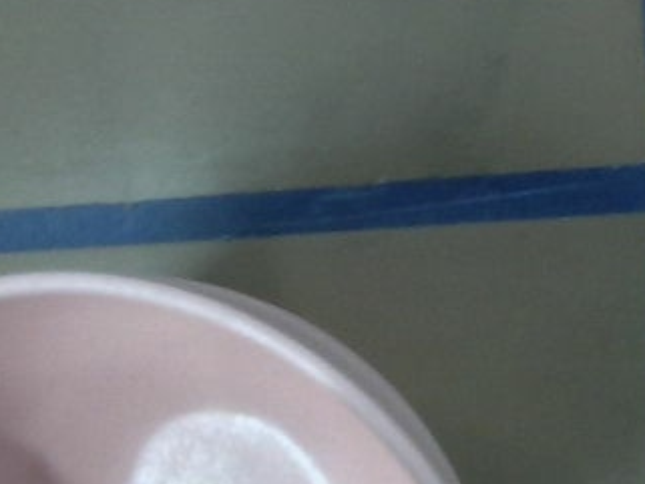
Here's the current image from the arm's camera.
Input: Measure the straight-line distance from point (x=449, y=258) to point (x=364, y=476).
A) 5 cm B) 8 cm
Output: A
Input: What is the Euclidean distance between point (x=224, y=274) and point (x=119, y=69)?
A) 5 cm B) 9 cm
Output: A
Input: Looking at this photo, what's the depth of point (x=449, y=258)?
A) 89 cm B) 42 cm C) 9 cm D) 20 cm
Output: D
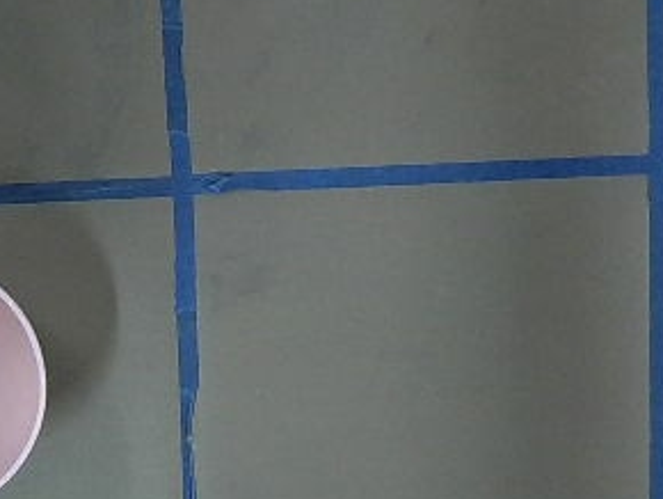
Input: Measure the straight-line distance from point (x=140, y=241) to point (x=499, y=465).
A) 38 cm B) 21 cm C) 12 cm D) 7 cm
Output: B
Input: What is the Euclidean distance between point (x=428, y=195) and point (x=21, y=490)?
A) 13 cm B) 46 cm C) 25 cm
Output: C
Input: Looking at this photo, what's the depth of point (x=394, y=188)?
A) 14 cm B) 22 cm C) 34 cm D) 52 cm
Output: D
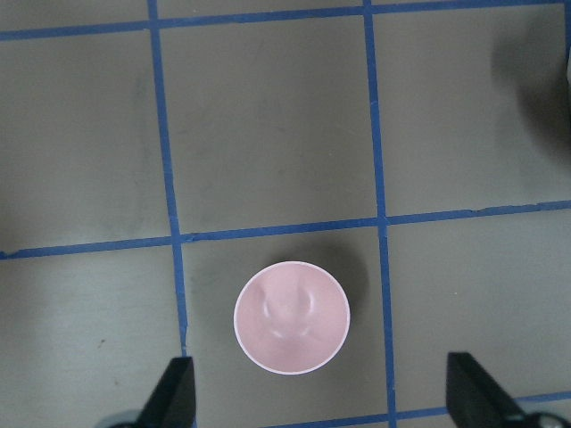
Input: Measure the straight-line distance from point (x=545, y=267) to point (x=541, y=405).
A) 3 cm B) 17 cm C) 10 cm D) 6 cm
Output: B
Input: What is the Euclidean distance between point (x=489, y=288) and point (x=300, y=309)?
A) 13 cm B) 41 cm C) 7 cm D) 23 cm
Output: D
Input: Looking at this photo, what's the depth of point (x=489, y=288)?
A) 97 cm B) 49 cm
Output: B
